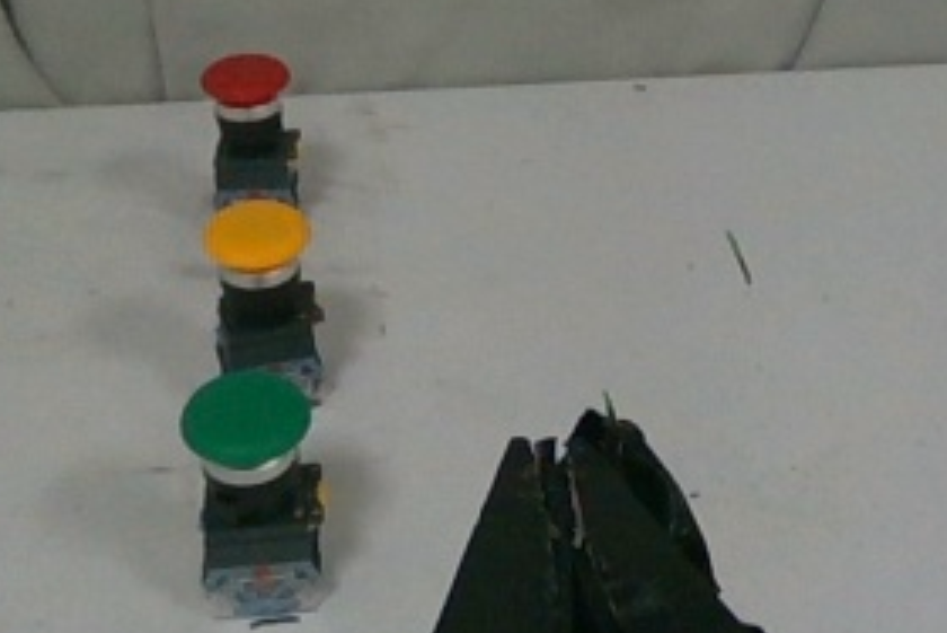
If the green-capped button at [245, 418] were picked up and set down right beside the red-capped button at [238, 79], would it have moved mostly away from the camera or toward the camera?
away from the camera
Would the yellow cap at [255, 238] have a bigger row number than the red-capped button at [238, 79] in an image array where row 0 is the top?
yes
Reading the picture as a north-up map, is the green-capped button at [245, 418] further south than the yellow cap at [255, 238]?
yes
